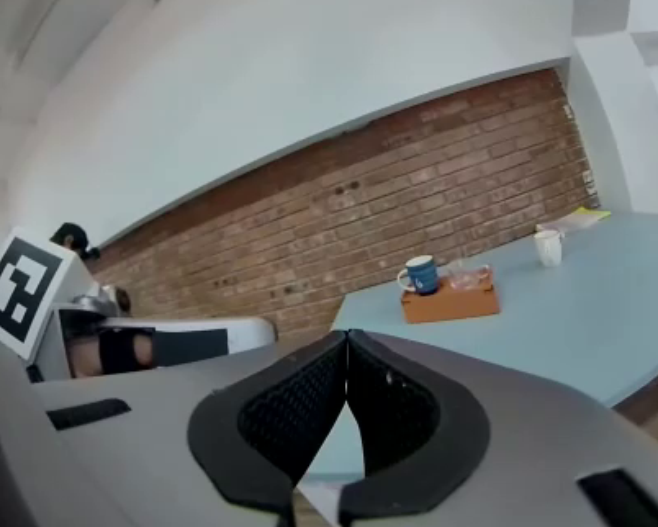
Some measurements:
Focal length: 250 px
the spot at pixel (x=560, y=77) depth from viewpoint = 24.2 in
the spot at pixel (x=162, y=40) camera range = 34.5 in
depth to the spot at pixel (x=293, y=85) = 31.6 in
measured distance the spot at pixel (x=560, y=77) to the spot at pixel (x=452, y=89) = 22.6 in
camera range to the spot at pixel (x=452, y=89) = 27.7 in
